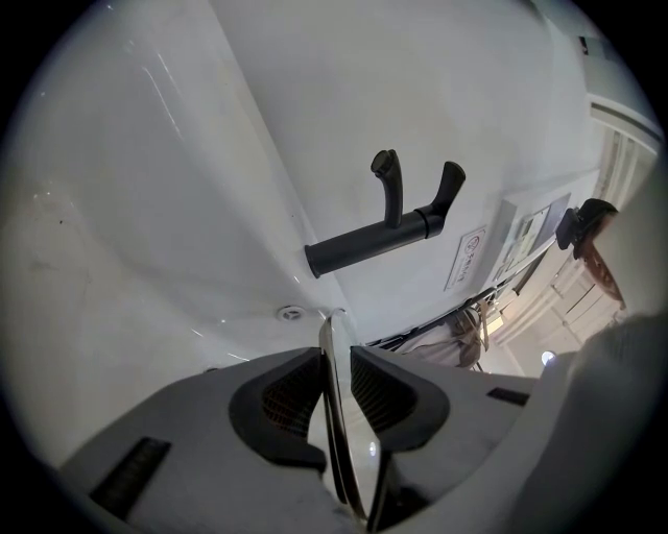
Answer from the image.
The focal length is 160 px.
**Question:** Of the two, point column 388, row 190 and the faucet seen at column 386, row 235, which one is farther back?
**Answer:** the faucet seen at column 386, row 235

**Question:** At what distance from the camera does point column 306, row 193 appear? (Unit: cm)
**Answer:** approx. 20.8 centimeters

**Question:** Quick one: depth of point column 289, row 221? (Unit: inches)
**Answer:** approx. 6.5 inches

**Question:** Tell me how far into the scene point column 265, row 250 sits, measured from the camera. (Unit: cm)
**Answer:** approx. 11.5 centimeters

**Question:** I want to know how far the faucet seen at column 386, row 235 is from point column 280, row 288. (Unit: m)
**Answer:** approx. 0.135 meters

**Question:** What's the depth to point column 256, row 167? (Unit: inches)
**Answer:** approx. 4.3 inches

